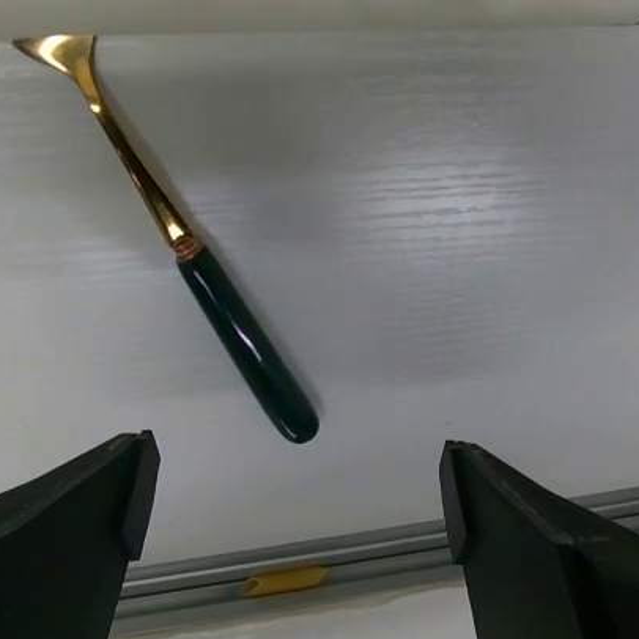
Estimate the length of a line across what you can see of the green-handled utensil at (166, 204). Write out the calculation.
Physical size ~ 13.6 cm
Opposite edges: (51, 36), (317, 424)
Size in the image = sqrt((317 - 51)**2 + (424 - 36)**2) = 470 px
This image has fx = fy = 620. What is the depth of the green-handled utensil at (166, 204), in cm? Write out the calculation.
Depth = focal length * physical size / size in the image = 620 * 13.6 / 470 = 17.9 cm
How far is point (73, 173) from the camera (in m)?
0.157
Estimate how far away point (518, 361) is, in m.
0.226
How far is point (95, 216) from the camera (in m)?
0.165
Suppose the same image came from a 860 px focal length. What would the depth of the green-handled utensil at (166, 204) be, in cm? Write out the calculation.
Depth = focal length * physical size / size in the image = 860 * 13.6 / 470 = 24.9 cm
